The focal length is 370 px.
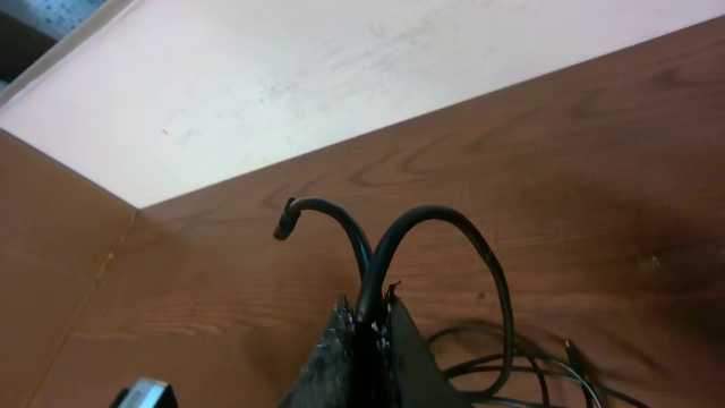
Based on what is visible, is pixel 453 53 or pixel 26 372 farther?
pixel 26 372

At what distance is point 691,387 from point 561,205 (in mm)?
192

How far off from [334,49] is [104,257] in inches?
30.96

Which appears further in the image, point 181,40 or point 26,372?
point 26,372

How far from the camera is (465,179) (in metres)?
0.498

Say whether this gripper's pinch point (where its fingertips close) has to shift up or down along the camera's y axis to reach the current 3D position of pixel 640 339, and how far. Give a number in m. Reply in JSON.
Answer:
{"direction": "down", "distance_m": 0.082}

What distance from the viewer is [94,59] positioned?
24.26 inches

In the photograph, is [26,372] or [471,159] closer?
[471,159]

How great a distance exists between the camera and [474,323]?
387mm

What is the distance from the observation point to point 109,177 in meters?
0.889

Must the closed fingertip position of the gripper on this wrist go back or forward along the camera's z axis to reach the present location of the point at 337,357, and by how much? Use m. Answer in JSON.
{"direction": "back", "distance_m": 0.024}

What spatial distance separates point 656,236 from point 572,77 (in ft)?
0.842

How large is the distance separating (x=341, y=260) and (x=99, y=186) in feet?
2.487

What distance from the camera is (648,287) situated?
0.327 m

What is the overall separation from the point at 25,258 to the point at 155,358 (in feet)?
1.380

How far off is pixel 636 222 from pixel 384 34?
382mm

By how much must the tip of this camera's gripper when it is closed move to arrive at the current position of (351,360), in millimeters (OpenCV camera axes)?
(-1, -4, -24)

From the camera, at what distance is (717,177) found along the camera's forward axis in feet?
1.142

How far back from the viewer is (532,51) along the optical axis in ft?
1.653

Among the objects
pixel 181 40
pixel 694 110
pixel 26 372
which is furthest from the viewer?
pixel 26 372

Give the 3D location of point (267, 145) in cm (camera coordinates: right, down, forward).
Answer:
(-18.0, -11.2, 72.6)

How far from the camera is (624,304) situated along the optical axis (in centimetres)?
32.9

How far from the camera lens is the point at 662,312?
312mm

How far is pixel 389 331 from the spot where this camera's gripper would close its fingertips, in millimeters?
18

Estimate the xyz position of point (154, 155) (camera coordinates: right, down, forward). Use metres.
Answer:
(-0.448, -0.102, 0.800)

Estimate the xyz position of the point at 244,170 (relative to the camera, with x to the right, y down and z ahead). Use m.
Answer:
(-0.250, -0.069, 0.799)

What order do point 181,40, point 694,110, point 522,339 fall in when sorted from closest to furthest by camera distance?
point 522,339 < point 694,110 < point 181,40
